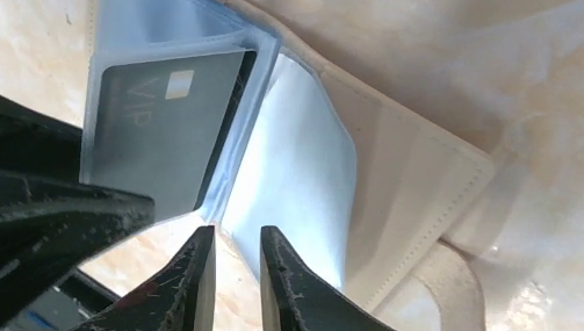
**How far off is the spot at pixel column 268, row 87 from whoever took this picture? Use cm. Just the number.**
17.2

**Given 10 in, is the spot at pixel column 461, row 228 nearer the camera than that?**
yes

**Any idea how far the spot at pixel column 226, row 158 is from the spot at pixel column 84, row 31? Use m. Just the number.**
0.089

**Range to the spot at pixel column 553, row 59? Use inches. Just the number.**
5.3

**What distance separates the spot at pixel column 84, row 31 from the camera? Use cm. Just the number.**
21.3

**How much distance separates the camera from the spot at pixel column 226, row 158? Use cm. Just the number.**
19.3

